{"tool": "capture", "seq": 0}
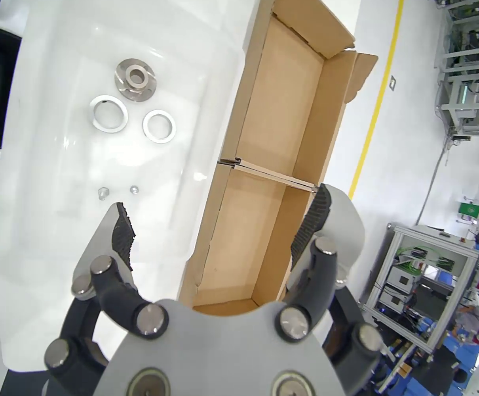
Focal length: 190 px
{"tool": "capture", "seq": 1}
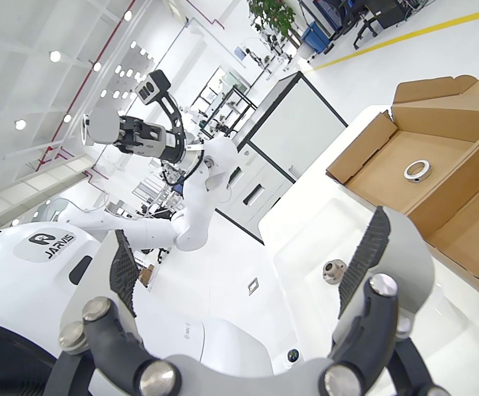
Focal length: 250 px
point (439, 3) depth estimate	2.407 m
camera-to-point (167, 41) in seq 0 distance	0.263 m
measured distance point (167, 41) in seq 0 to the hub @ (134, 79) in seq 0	0.085 m
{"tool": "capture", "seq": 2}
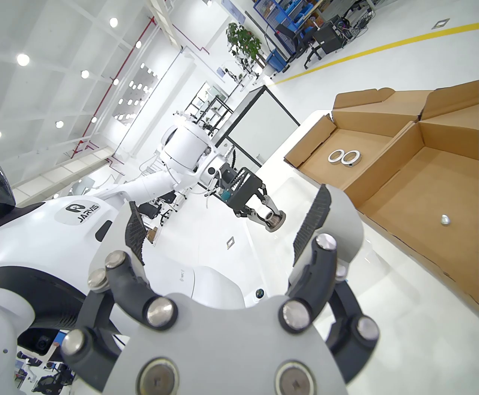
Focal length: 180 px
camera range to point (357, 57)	2.232 m
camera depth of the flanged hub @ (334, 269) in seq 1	0.480 m
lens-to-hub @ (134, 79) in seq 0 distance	0.240 m
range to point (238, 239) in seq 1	2.986 m
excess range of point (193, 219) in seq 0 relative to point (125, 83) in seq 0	0.124 m
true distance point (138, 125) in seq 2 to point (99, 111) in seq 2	1.164 m
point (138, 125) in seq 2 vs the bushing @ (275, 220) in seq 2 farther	point (138, 125) in seq 2
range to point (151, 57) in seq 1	5.728 m
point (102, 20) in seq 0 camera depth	0.216 m
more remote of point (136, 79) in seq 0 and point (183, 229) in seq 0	point (183, 229) in seq 0
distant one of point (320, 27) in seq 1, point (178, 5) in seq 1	point (178, 5) in seq 1
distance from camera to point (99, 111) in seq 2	5.351 m
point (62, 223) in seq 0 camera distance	0.253 m
